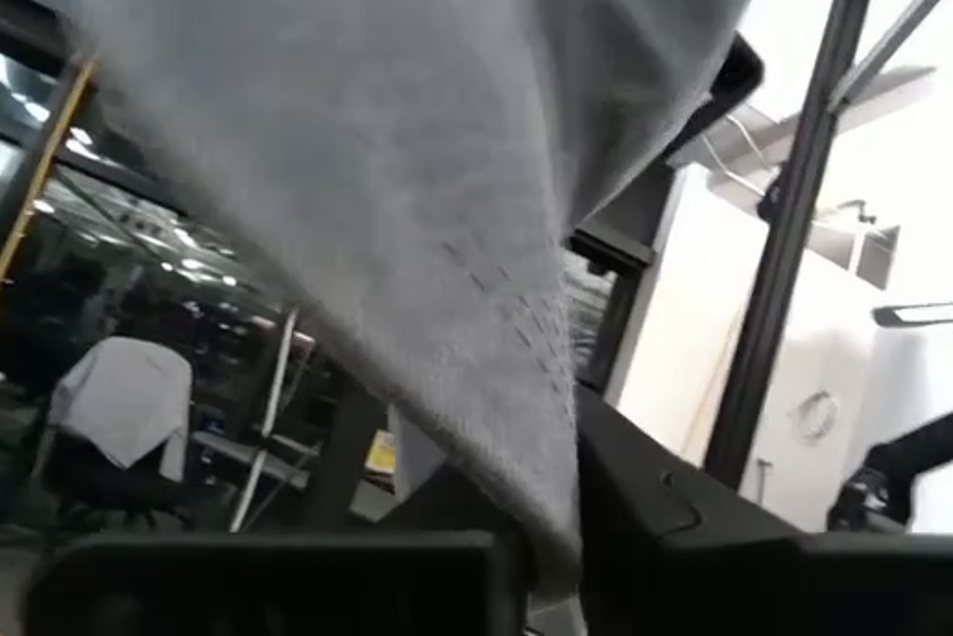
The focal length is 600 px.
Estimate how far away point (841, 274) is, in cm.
300.5
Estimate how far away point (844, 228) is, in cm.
301.3
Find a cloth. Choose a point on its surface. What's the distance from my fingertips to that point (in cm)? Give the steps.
Where the fingertips would meet: pixel (544, 413), depth ~ 11.0 cm
Cloth: pixel (124, 392), depth ~ 269.5 cm
Forward = object depth - fingertip depth = 269.5 - 11.0 = 258.5 cm
Right of the fingertips ~ -166.7 cm
Down from the fingertips ~ 36.2 cm
Straight-line distance = sqrt(forward**2 + right**2 + down**2) = sqrt(258.5**2 + (-166.7)**2 + 36.2**2) = 309.7 cm
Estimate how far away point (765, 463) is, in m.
3.322
